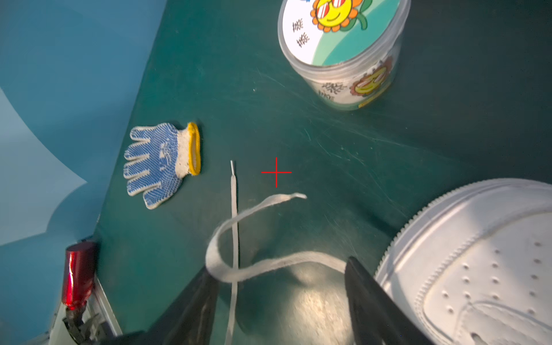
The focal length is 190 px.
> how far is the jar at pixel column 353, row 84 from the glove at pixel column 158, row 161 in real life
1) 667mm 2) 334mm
2)
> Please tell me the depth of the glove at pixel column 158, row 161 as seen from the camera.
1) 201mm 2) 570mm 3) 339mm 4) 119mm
3)
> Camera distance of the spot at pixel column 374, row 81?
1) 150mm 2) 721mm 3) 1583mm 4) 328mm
1)
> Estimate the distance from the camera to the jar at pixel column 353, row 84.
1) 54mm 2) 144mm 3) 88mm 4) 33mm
2)
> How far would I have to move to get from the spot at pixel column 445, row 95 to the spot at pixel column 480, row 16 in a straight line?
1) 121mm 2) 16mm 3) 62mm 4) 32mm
3)
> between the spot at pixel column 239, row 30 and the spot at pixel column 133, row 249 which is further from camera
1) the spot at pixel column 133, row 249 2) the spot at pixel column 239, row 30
1)
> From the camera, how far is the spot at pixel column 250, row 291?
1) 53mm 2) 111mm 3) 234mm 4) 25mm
3)
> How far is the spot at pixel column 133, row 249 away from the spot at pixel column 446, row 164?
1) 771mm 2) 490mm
2)
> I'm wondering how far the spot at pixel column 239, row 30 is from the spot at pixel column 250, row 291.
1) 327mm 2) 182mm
1)
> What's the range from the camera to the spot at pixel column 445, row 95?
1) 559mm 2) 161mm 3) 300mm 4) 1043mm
2)
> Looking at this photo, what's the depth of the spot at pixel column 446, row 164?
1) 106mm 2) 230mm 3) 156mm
3)
